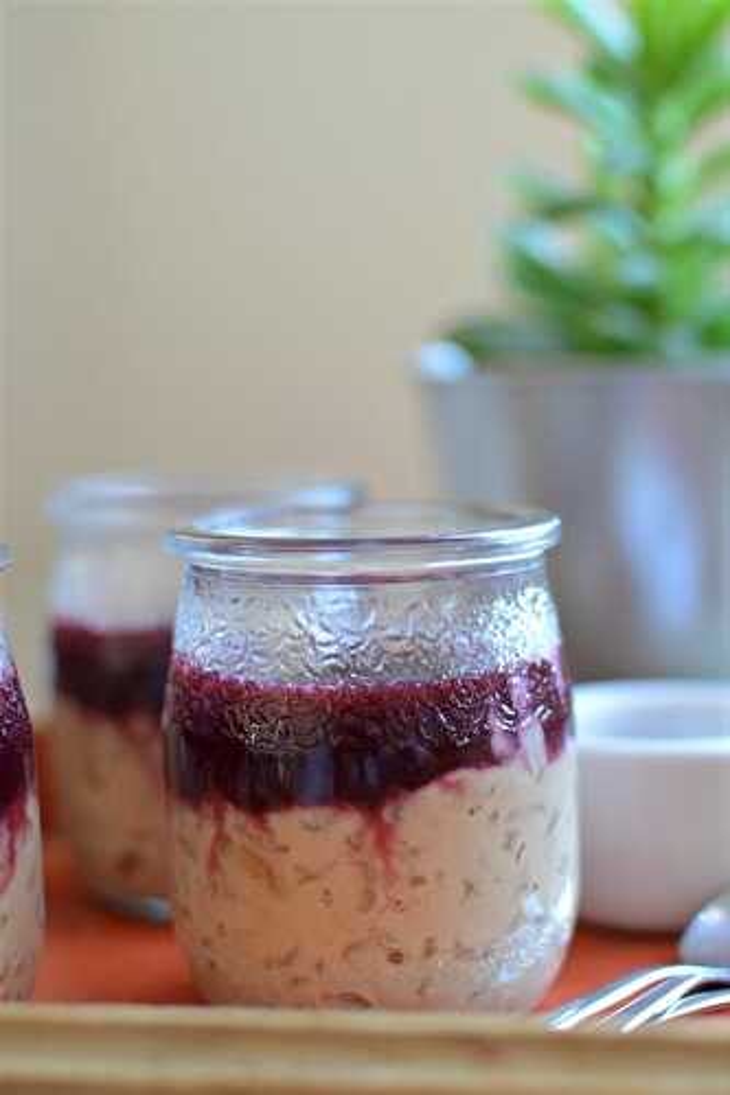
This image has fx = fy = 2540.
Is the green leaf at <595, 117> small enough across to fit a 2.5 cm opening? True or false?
true
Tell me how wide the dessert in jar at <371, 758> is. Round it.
6 cm
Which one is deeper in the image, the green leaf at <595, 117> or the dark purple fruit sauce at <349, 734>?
the green leaf
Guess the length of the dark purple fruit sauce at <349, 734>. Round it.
6 cm
